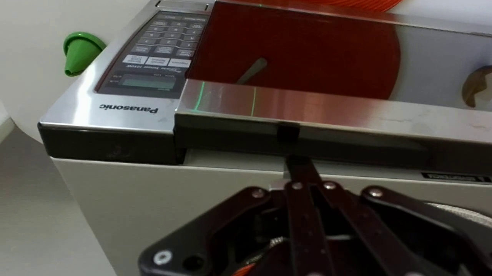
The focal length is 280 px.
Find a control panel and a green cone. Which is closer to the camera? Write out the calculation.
Control panel: at (161, 50), depth ≈ 26.9 cm
Green cone: at (81, 54), depth ≈ 42.9 cm
Comparison: 26.9 < 42.9
Closer: control panel
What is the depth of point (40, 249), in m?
0.59
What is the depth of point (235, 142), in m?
0.19
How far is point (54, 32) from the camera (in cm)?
44.1
